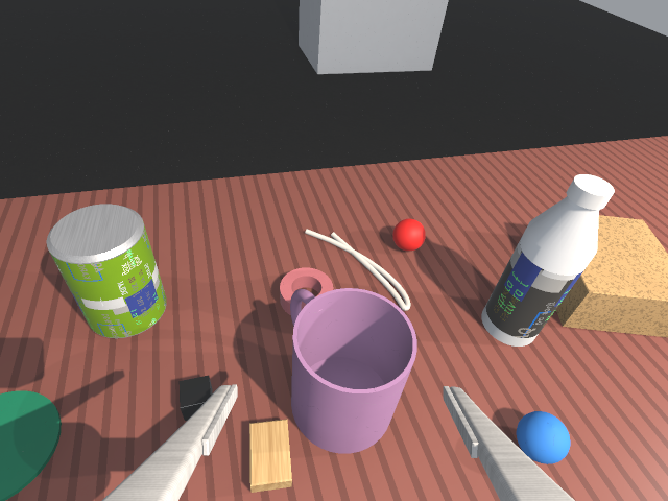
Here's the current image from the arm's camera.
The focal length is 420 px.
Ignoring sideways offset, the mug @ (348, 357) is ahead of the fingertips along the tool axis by 233 millimeters.
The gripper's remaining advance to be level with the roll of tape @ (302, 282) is 300 millimeters.
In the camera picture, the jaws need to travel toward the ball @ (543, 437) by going down.
